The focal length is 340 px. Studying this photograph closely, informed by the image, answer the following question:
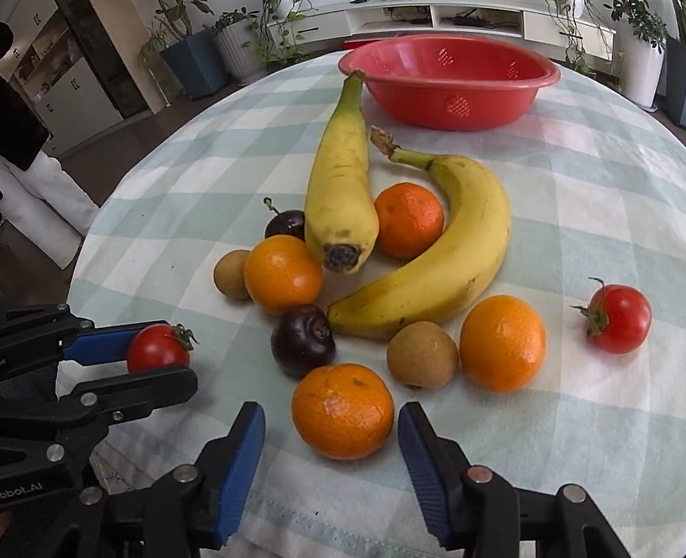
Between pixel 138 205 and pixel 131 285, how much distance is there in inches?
4.81

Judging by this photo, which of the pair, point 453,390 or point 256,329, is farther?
point 256,329

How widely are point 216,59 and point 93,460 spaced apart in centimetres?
266.8

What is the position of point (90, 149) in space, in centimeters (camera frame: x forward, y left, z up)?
(274.5, 271.4, 155.0)

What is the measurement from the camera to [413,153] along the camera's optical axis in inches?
8.38

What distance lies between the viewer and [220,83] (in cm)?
213.9

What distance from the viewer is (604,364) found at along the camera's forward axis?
0.118 metres

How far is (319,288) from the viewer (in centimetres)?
15.9

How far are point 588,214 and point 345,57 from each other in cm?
24.8

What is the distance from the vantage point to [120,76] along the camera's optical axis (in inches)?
85.38

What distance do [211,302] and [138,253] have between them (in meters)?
0.114

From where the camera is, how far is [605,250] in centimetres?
15.5

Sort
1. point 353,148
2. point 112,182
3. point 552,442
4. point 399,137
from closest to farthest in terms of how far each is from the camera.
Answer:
1. point 552,442
2. point 353,148
3. point 399,137
4. point 112,182

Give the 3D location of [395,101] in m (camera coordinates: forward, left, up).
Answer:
(0.237, -0.042, 0.140)

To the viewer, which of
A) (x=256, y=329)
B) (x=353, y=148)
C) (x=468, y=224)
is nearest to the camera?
(x=468, y=224)

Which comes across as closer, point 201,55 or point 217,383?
point 217,383

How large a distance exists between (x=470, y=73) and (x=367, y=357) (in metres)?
0.332

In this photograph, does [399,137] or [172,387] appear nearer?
[172,387]

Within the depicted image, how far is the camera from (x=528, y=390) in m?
0.121

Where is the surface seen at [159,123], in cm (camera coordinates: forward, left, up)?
(219.6, 142.2, 128.7)

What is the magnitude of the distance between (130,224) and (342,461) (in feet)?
0.955

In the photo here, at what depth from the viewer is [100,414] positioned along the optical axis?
0.305 ft

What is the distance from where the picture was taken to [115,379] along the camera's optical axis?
0.349 ft
